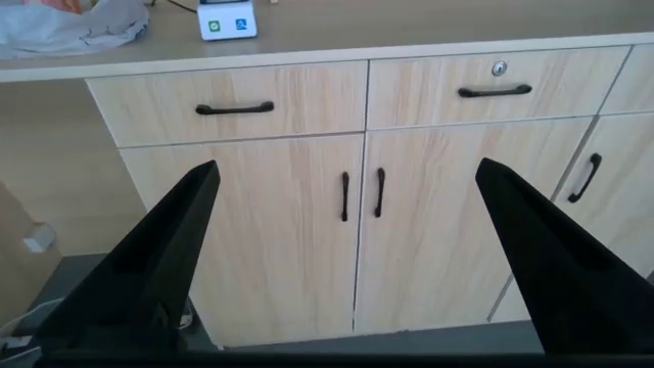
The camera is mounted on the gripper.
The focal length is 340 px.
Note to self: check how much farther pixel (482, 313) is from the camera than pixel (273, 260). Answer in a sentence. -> It's 0.347 m deeper.
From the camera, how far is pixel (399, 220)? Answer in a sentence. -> That's 0.785 m.
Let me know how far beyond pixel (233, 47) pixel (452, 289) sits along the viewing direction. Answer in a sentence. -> Pixel (452, 289) sits 0.512 m further back.
